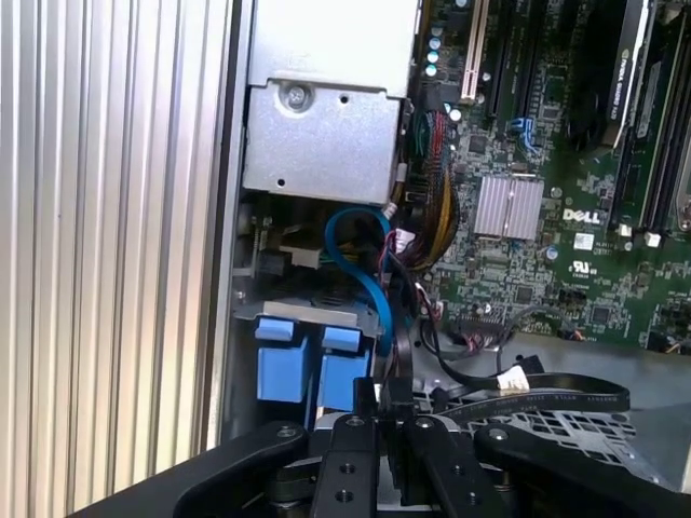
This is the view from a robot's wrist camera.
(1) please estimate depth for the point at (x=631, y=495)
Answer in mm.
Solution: Maybe 80 millimeters.
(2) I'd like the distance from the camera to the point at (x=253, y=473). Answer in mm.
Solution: Roughly 98 millimeters.
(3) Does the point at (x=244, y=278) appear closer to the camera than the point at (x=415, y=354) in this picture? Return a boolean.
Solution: True
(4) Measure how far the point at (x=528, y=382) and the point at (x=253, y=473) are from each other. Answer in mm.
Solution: Close to 162 millimeters.
